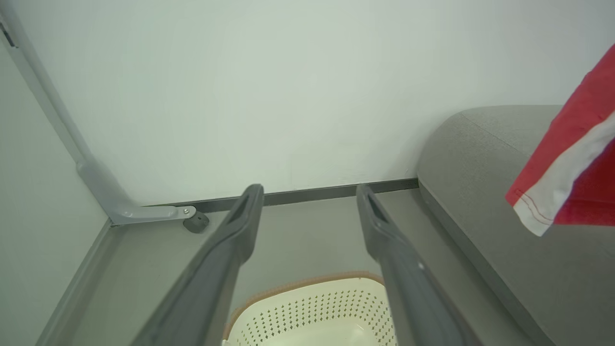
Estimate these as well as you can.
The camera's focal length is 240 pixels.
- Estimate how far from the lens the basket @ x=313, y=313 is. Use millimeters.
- 473 mm
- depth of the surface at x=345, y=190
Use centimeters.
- 79.0 cm
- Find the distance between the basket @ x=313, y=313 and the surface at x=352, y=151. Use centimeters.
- 44.1 cm
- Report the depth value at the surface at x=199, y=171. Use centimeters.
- 64.2 cm
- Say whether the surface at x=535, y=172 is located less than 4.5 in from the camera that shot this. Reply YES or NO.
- NO
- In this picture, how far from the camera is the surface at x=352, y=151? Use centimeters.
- 69.7 cm
